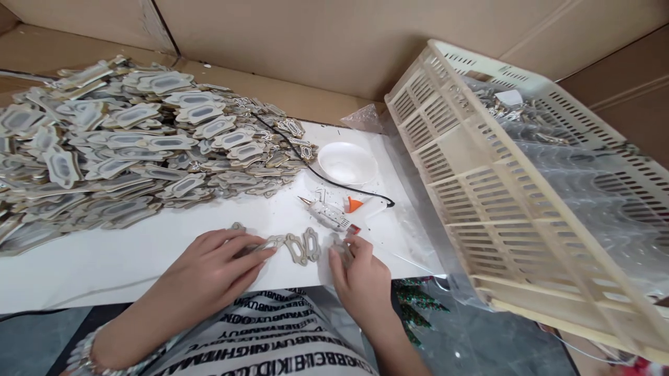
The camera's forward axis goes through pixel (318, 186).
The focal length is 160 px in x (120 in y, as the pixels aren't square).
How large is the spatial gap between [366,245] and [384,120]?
41.5 cm

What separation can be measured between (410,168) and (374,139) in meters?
0.130

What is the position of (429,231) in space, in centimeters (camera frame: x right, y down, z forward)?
(21.8, 11.9, 32.4)

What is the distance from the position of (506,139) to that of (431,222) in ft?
0.730

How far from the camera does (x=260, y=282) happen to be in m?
0.215

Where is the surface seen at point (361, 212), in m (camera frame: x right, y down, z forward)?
(0.072, 0.058, 0.278)

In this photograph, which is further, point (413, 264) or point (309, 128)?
point (309, 128)

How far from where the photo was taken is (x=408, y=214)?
1.073 ft

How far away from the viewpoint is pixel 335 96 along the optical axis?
452 millimetres

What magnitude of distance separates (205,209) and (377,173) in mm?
328

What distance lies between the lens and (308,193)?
0.969 feet

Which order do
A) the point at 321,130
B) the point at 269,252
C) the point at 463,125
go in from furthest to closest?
the point at 321,130 → the point at 463,125 → the point at 269,252

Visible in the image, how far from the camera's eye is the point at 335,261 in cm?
21.6

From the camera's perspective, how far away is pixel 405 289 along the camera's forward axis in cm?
93.2

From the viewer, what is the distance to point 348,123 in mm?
398

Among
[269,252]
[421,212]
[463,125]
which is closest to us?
[269,252]

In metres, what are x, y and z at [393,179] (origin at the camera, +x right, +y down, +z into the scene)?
(0.166, -0.020, 0.366)

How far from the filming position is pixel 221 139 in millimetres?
210

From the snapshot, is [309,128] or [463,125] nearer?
[463,125]

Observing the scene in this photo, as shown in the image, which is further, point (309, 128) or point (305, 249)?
point (309, 128)

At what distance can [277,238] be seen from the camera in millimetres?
242

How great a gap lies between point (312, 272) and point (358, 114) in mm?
444

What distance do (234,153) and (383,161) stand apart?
0.311 metres
